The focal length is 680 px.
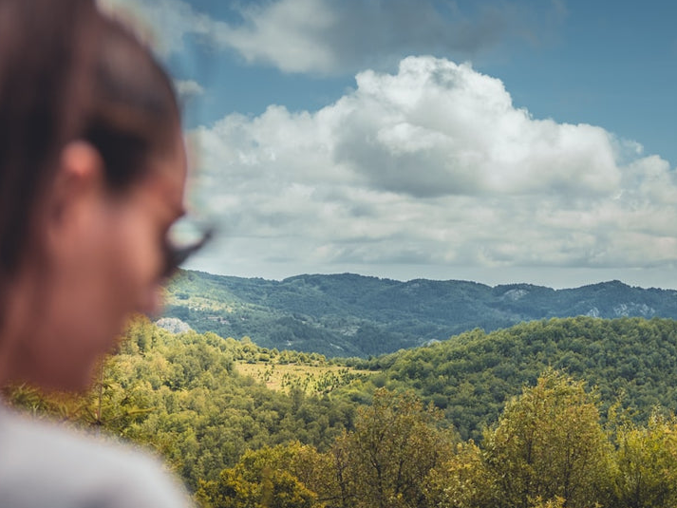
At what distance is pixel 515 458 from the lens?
98.3ft

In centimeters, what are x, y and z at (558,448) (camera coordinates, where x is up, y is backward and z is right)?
(-863, -2957, 977)

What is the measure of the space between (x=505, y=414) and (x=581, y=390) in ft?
12.1

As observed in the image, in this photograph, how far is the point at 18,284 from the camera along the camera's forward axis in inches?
25.8

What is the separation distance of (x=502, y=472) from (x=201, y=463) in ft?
149

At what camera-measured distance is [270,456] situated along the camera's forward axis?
35.2 metres

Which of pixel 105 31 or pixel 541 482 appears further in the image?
pixel 541 482

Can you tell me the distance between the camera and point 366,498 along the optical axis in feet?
124

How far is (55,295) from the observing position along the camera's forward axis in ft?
2.21

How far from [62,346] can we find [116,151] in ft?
0.66

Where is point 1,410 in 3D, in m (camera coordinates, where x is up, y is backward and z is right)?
(-0.14, -0.63, -0.30)

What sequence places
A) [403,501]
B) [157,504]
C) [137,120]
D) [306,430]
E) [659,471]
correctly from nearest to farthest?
[157,504] → [137,120] → [659,471] → [403,501] → [306,430]

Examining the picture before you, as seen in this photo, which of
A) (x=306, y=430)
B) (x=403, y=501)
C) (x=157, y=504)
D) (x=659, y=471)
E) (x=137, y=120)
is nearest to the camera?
(x=157, y=504)

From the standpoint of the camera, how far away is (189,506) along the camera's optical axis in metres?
0.73

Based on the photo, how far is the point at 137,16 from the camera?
2.51 ft

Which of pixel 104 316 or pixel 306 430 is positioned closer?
pixel 104 316

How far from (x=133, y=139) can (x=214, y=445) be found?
7856 cm

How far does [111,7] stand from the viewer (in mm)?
730

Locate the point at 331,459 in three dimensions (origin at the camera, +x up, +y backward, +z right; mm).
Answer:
(-12372, -40991, -370)

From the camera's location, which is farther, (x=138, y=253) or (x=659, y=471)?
(x=659, y=471)

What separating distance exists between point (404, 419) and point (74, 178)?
3904 cm

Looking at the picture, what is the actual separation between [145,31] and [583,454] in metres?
32.0

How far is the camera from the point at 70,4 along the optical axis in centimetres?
69
